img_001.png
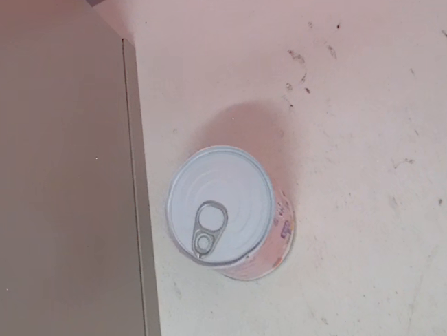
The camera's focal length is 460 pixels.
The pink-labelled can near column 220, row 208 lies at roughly 12 in from the camera.
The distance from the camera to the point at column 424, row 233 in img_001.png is 13 in.
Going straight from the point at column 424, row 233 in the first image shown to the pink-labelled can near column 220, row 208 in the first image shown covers 5 in.
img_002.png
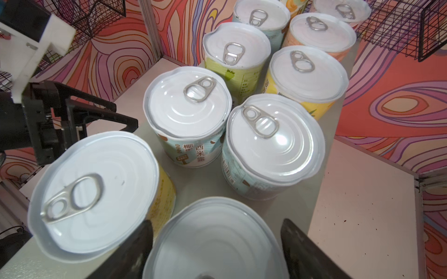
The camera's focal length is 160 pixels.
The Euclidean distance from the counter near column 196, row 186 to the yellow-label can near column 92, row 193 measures 3 in.
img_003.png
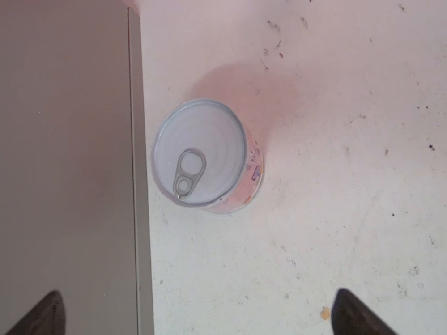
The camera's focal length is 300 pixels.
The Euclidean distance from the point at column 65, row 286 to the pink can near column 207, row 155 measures 5 in.
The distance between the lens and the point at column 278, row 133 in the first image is 15 in.
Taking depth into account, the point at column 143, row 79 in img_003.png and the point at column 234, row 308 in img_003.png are 9 in apart.
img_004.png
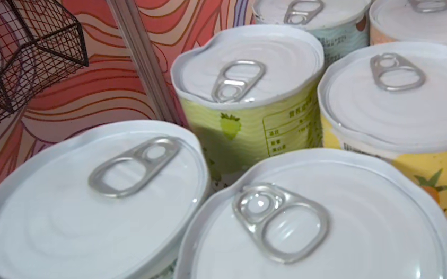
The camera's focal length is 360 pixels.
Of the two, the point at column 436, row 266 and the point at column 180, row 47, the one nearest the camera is the point at column 436, row 266.
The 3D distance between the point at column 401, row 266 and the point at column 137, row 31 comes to 32 in.
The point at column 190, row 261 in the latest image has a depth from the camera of 4 in.
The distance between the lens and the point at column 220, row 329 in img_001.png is 14 in.
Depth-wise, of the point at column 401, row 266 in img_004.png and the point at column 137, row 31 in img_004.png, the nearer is the point at column 401, row 266 in img_004.png.
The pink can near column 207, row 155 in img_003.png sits 8 in from the camera.
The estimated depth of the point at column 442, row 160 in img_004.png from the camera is 4 in.
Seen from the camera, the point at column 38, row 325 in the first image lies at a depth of 10 in.
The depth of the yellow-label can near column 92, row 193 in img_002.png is 4 in.
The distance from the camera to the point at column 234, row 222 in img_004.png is 4 in.
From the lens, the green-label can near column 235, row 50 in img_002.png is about 7 in away.
